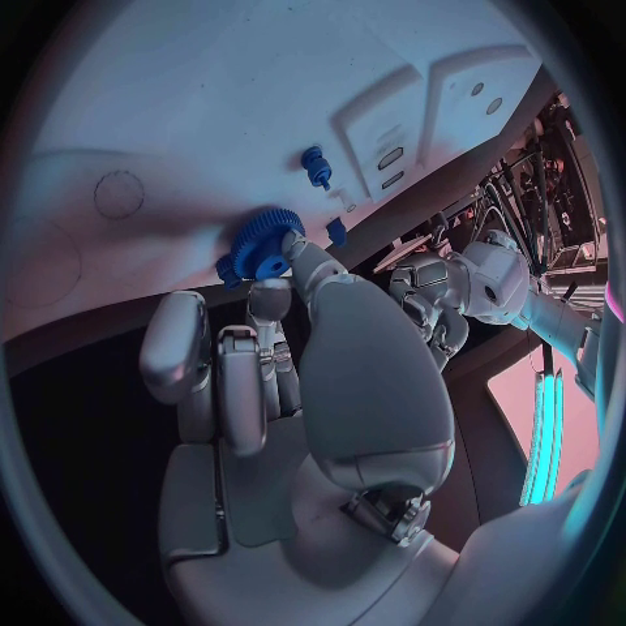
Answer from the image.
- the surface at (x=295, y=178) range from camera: 0.099 m
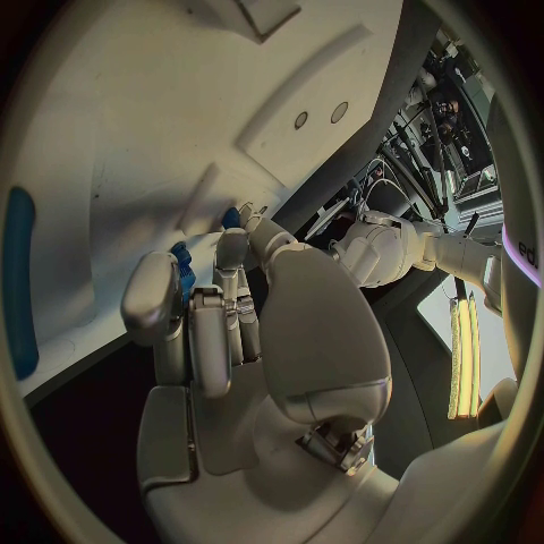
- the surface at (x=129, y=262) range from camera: 0.082 m
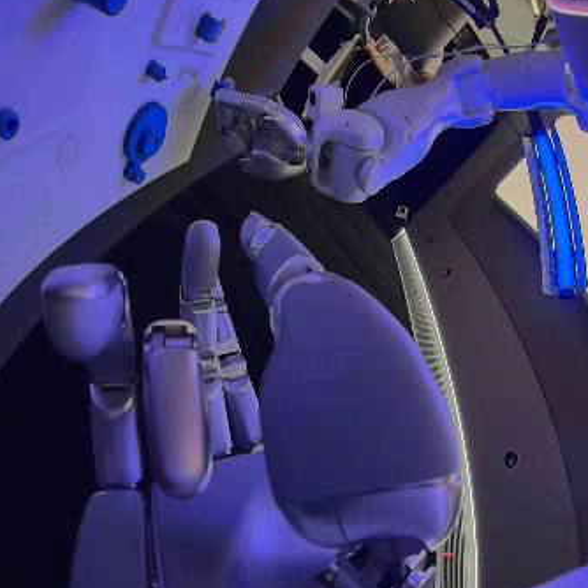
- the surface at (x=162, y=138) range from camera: 0.226 m
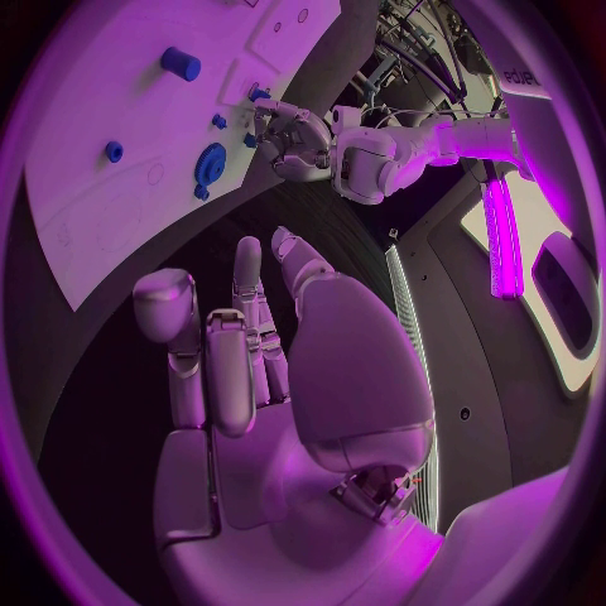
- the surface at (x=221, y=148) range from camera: 0.202 m
